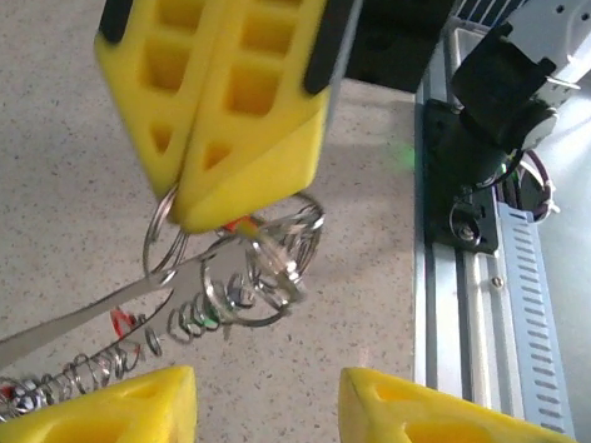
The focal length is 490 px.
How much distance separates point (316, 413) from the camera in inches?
13.49

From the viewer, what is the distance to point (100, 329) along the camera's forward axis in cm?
33.6

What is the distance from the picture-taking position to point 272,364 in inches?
13.97

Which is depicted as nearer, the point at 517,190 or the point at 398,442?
the point at 398,442

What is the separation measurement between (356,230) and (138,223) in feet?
0.62

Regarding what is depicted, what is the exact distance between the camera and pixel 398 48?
0.15 metres

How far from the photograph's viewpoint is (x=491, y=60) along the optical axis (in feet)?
1.34

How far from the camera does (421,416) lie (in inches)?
2.86

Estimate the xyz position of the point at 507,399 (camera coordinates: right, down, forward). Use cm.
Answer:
(16.2, 13.7, 38.6)

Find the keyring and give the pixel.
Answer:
(266, 269)

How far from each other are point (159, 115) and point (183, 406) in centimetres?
5.5

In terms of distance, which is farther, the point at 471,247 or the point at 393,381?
the point at 471,247

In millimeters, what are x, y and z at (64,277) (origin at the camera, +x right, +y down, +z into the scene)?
(-172, 41, 351)

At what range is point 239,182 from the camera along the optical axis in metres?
0.10

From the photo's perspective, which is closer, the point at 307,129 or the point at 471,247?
the point at 307,129

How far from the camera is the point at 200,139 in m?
0.10

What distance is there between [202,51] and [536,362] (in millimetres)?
410

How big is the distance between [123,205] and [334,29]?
1.116 feet
